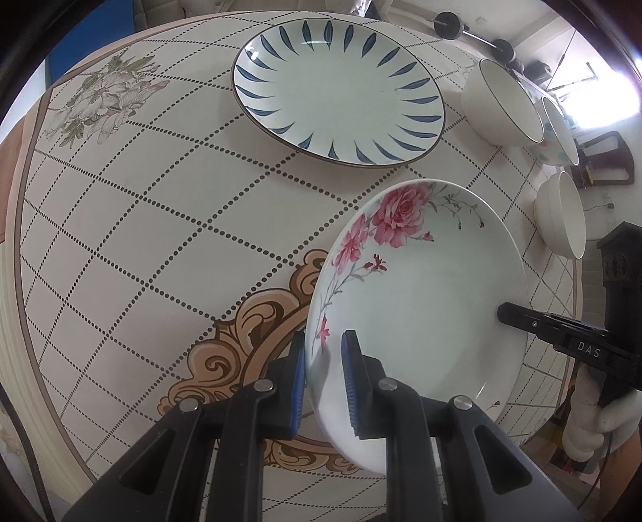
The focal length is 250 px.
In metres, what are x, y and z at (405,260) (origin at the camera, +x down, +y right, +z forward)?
(-0.008, 0.054, 0.153)

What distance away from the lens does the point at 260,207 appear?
0.159 metres

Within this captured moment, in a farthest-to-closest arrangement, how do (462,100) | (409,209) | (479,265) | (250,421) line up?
(462,100) → (479,265) → (409,209) → (250,421)

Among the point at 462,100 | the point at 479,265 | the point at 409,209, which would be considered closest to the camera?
the point at 409,209

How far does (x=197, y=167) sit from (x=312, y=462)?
25.5 centimetres

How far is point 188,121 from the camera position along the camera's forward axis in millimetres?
145

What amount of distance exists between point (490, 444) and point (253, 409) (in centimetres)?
7.2

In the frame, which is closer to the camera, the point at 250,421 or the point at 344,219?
the point at 250,421

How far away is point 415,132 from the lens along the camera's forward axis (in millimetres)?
172

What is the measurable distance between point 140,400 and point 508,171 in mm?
435

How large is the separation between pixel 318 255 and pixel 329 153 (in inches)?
2.81

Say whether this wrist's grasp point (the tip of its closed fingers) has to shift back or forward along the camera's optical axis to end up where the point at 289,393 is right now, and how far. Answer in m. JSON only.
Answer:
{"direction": "back", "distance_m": 0.056}

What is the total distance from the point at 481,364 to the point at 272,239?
0.195 metres

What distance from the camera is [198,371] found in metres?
0.151

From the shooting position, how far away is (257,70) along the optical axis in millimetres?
144

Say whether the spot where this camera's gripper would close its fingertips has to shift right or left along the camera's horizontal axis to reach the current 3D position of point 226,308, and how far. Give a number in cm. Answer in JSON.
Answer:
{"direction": "left", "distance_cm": 6.3}

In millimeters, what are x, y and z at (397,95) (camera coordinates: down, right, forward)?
(-165, 70, 178)

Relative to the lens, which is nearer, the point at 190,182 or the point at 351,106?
the point at 190,182

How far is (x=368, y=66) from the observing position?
174 millimetres

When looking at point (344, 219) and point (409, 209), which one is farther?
point (344, 219)

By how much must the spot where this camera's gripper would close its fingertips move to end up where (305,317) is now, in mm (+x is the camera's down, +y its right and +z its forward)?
(-5, -11, 36)

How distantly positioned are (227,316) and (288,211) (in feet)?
0.270

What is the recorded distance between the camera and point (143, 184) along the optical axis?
5.51 inches

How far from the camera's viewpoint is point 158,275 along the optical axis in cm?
14.5

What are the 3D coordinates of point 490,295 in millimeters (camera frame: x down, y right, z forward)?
(19, 138, 167)

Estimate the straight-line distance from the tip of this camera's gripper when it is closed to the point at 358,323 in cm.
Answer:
2.3

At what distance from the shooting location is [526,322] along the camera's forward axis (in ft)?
0.487
